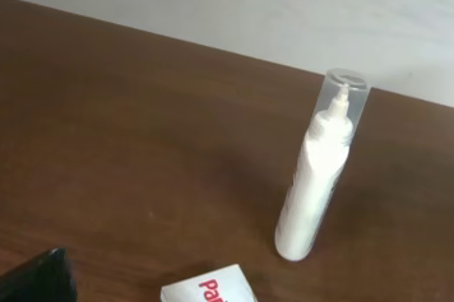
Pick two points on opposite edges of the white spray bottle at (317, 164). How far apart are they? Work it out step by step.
True size ≈ 2.8 cm
Edges: (299, 158), (340, 172)
Apparent size = sqrt((340 - 299)^2 + (172 - 158)^2) = 43 px
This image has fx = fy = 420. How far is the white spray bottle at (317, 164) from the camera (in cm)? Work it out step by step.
Distance = focal length * true size / apparent size = 420 * 2.8 / 43 = 27.3 cm
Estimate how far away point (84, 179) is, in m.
0.34
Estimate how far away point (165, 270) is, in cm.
28.0
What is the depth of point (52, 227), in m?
0.29
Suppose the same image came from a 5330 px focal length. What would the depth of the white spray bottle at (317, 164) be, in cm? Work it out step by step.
Distance = focal length * true size / apparent size = 5330 * 2.8 / 43 = 347.1 cm
